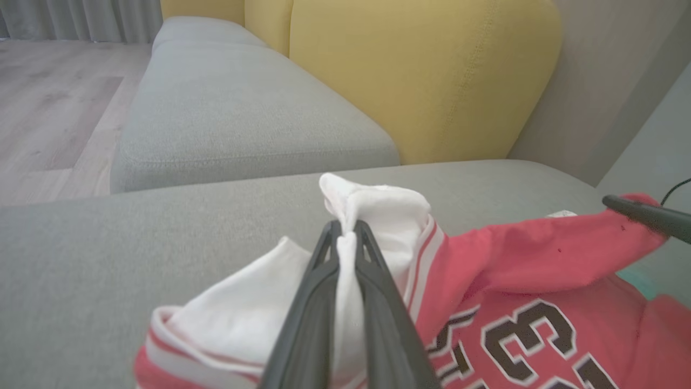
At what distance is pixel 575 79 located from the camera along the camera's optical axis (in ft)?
1.901

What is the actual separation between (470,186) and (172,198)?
387mm

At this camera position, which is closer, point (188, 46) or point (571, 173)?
point (571, 173)

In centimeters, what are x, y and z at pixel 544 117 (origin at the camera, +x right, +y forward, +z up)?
(50.1, 65.0, 22.5)

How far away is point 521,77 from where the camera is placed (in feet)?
1.798

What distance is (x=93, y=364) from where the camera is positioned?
140 millimetres

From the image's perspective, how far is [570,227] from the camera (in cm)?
23.6

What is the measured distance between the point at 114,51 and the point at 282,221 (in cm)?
313.2

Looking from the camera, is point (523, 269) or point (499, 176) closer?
point (523, 269)

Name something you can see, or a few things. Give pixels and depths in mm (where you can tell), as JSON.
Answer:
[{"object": "yellow back cushion", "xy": [421, 71], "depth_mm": 585}, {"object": "wooden floor", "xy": [49, 108]}, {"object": "jersey", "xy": [540, 260], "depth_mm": 219}]

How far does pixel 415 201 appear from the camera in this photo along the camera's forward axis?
0.398ft

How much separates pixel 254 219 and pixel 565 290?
0.291 meters

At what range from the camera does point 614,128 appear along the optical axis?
21.62 inches

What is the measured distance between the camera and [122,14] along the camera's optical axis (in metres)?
2.465

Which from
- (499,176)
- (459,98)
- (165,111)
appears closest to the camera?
(499,176)

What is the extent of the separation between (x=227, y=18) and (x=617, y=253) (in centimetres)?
279.7

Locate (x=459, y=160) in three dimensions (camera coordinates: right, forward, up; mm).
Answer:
(273, 630, 111)

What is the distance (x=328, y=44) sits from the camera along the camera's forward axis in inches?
37.35
